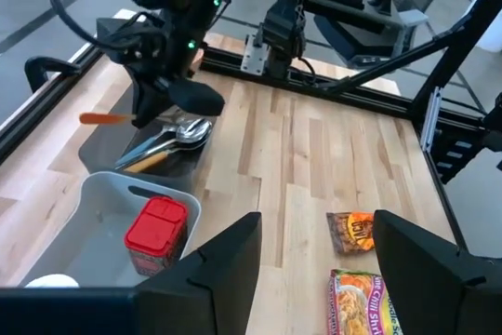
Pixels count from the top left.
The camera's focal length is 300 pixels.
(1) Is the orange handle at (141, 164) inside 900 mm of the manipulator's finger tips? Write 1 for yes and 0 for no.
Solution: 1
